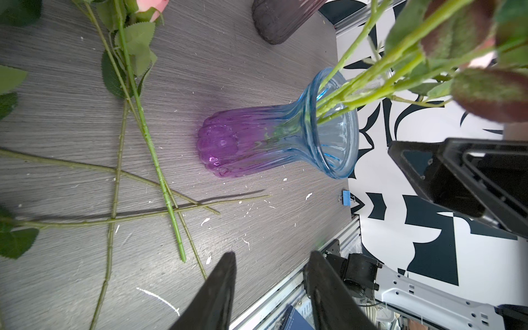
Query: For the stem located at (x=88, y=166), the stationary target, which direction must the vase located at (x=279, y=16) be moved horizontally in the image?
Result: left
Query: Relative to the stem located at (x=88, y=166), is the vase located at (x=279, y=16) farther from or closer to the camera?
Result: farther
Query: With respect to the image's vertical axis, is the stem located at (x=88, y=166) displaced down or up from the vase located at (x=279, y=16)?
Result: down
